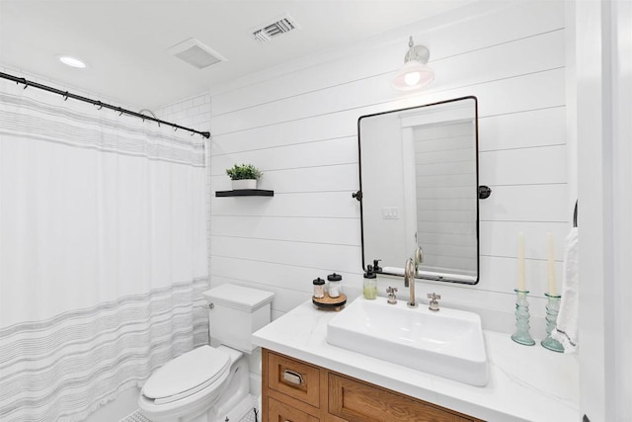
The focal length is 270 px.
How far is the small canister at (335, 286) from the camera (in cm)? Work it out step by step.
Edges: (334, 272), (334, 298)
Physical size ≈ 14.6 cm
Size in the image = 298 - 272 = 26 px
Depth = focal length * physical size / size in the image = 270 * 14.6 / 26 = 151.6 cm
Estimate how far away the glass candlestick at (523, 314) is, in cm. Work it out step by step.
Edges: (516, 289), (524, 345)
Physical size ≈ 24.3 cm
Size in the image = sqrt((524 - 516)^2 + (345 - 289)^2) = 57 px
Depth = focal length * physical size / size in the image = 270 * 24.3 / 57 = 115.1 cm
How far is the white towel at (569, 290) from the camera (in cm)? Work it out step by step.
Edges: (570, 228), (565, 352)
Physical size ≈ 37.0 cm
Size in the image = sqrt((570 - 565)^2 + (352 - 228)^2) = 124 px
Depth = focal length * physical size / size in the image = 270 * 37.0 / 124 = 80.6 cm
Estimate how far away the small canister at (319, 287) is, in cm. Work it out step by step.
Edges: (318, 277), (319, 298)
Physical size ≈ 12.3 cm
Size in the image = sqrt((319 - 318)^2 + (298 - 277)^2) = 21 px
Depth = focal length * physical size / size in the image = 270 * 12.3 / 21 = 158.1 cm
